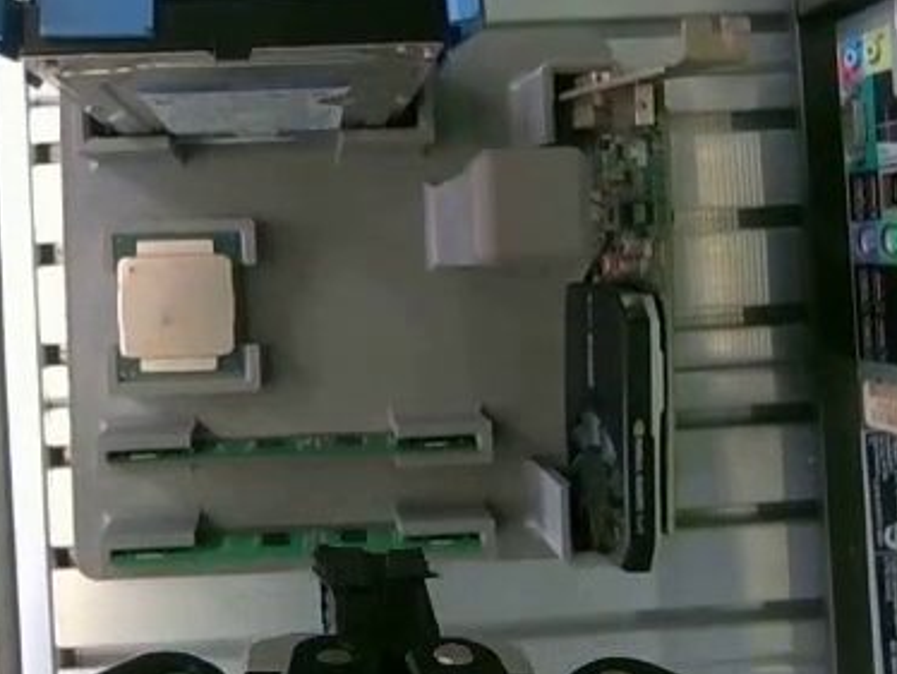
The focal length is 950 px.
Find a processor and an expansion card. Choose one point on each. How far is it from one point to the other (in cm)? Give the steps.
Processor: at (183, 301), depth ≈ 35.2 cm
Expansion card: at (617, 416), depth ≈ 30.3 cm
Difference in the image plane ≈ 15.1 cm
Depth difference = 35.2 - 30.3 = 4.9 cm
Distance = √(difference in the image plane² + depth difference²) = √(15.1² + 4.9²) = 15.9 cm
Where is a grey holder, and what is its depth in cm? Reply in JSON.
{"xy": [356, 341], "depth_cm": 36.7}
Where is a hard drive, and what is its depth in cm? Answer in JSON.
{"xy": [233, 41], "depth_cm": 22.2}
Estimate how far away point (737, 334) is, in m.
0.381
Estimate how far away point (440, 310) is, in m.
0.368
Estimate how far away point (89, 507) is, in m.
0.365
